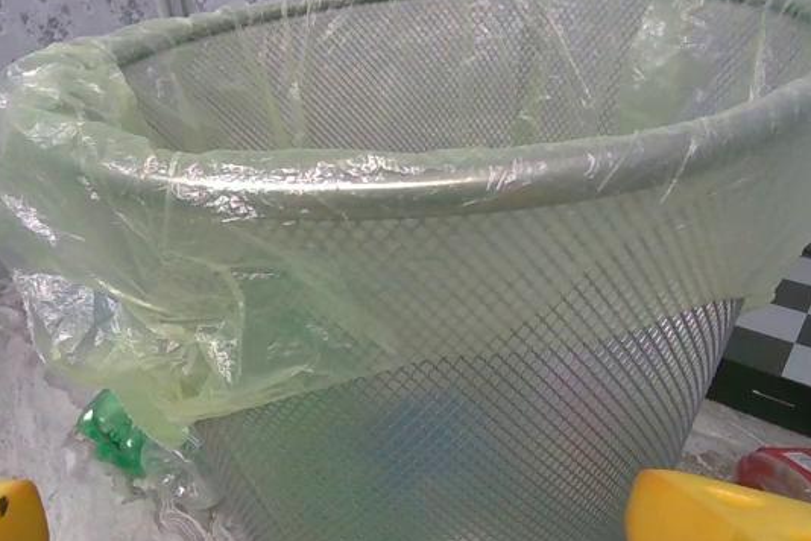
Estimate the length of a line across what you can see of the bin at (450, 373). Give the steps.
Real size ≈ 21.2 cm
Edge pixels: (39, 350), (775, 288)
Size in pixels = √((775 − 39)² + (350 − 288)²) = 739 px
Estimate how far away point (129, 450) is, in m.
0.395
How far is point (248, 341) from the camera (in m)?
0.140
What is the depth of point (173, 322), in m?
0.148
